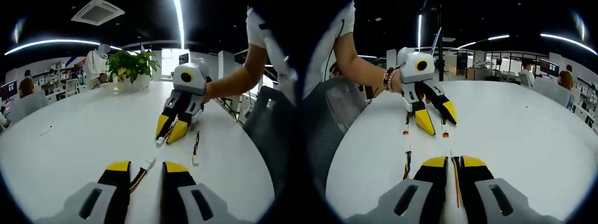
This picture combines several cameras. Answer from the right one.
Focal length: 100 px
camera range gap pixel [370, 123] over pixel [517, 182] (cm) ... 10.8
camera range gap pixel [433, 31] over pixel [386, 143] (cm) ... 313.8
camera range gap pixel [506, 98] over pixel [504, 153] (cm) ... 24.5
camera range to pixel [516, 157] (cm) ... 11.9
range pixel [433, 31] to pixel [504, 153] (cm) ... 508.6
